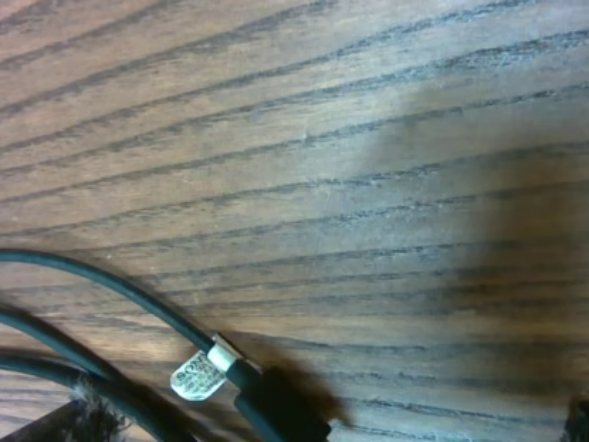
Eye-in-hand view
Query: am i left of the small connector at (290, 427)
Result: Nope
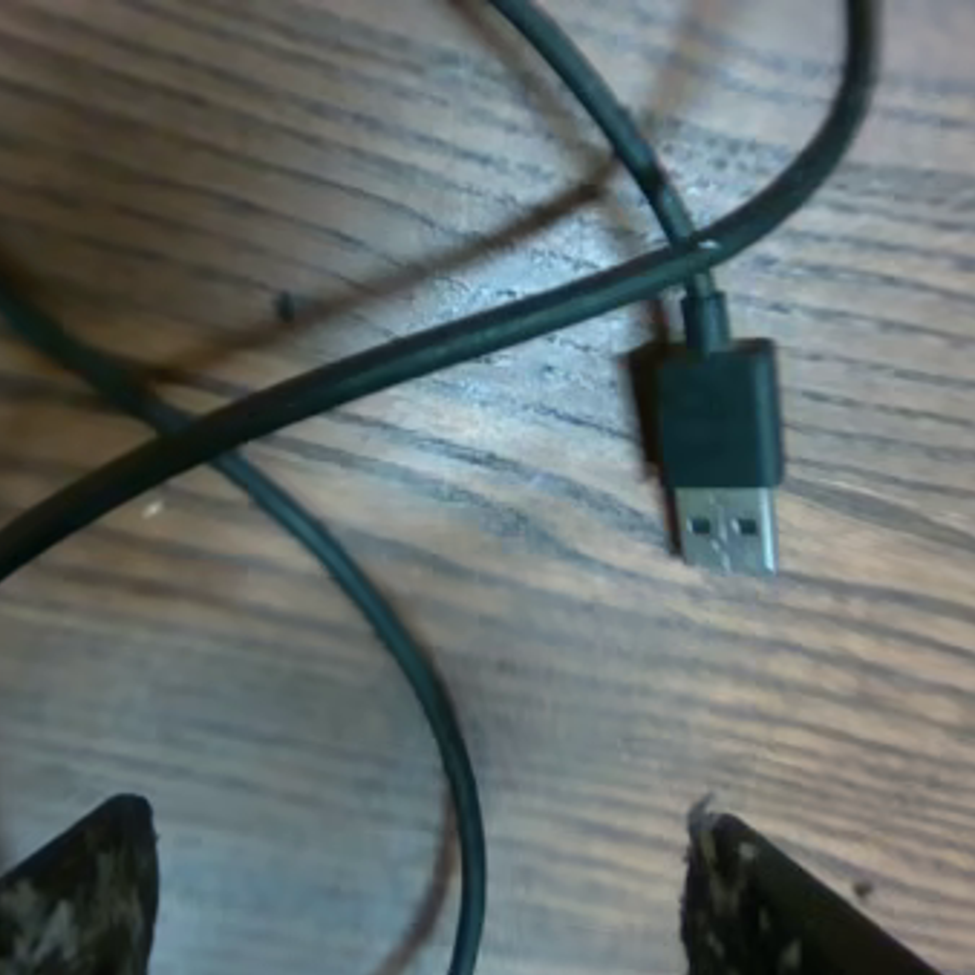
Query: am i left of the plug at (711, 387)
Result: Yep
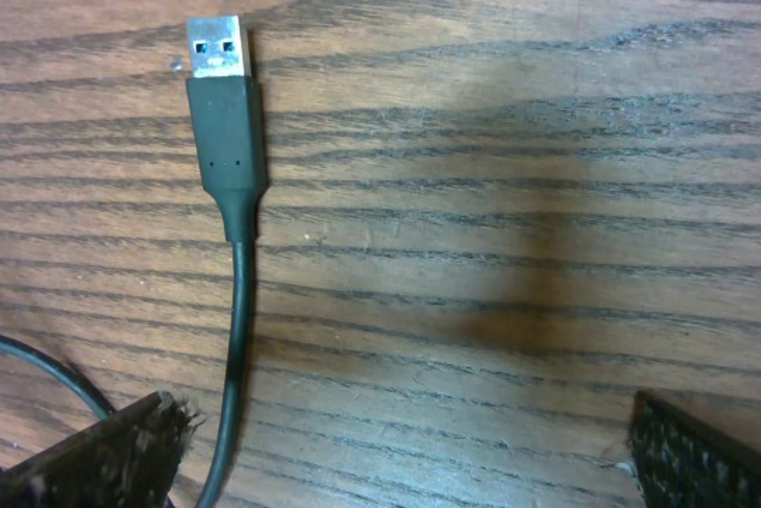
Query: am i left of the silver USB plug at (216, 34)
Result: Nope
